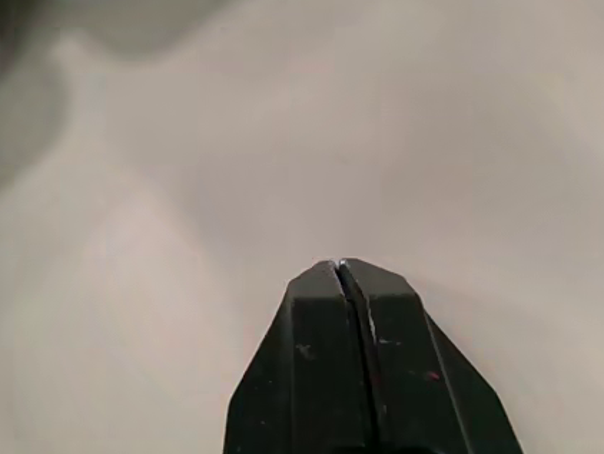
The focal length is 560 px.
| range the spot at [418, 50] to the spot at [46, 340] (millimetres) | 95 |
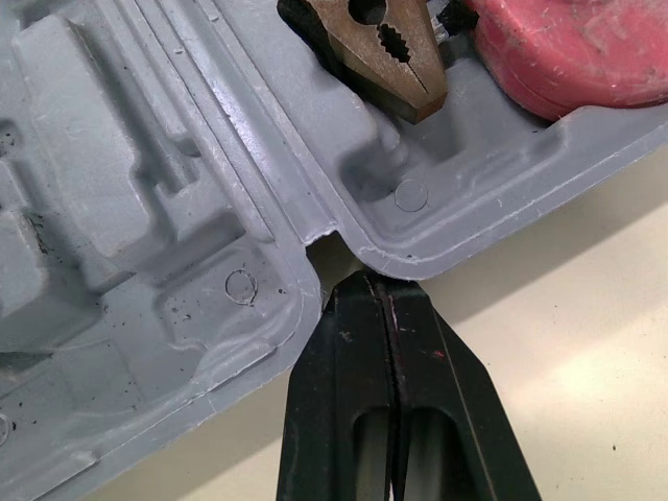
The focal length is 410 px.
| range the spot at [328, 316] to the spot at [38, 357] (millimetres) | 90 |
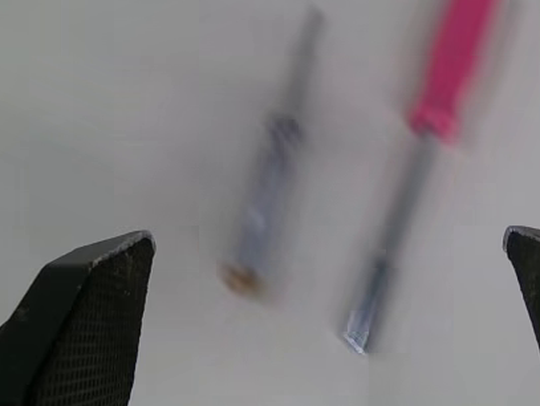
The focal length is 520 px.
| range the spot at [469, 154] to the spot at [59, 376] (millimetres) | 181 |
